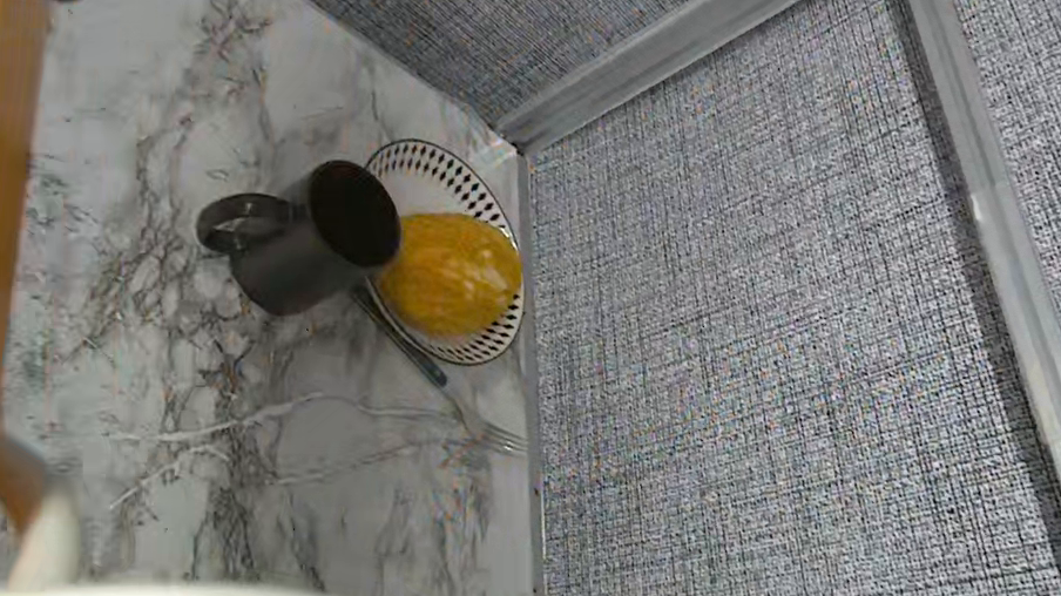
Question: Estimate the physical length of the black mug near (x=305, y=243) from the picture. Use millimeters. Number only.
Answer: 122

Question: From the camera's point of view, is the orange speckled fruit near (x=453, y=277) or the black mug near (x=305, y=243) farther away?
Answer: orange speckled fruit

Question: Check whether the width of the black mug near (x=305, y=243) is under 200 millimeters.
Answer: yes

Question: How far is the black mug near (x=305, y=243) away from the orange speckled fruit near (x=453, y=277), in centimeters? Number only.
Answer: 15.3

